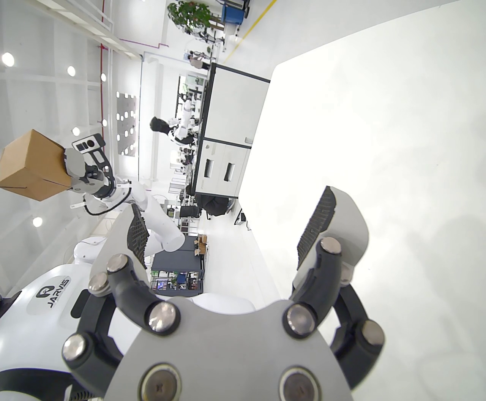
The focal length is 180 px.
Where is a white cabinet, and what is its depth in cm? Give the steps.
Pixel: (228, 151)
Endpoints: (216, 196), (226, 143)
Apparent span = sqrt((226 - 216)**2 + (196 - 143)**2) = 54 px
Real span ~ 35.2 cm
Depth = focal length * real span / apparent span = 180 * 35.2 / 54 = 117.3 cm
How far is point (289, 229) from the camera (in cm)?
46.6
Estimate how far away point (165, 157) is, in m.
6.742
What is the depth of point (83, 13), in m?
3.870
